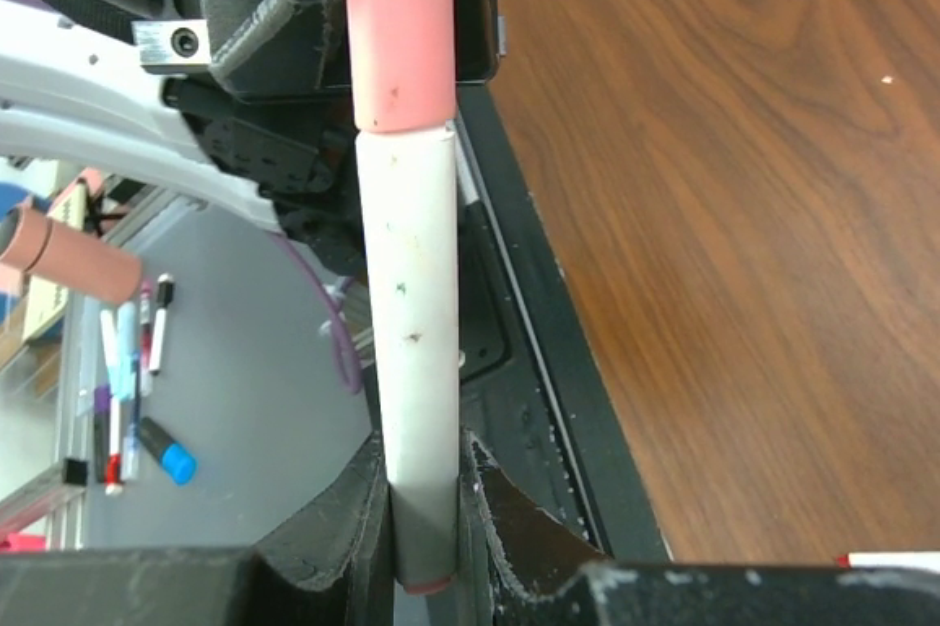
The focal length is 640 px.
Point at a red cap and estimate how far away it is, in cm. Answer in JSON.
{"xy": [400, 46], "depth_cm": 7.2}
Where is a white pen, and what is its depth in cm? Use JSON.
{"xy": [417, 322], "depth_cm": 8.9}
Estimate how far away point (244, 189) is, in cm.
34.3
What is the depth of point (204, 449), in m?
0.562
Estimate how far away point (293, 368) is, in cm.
52.7
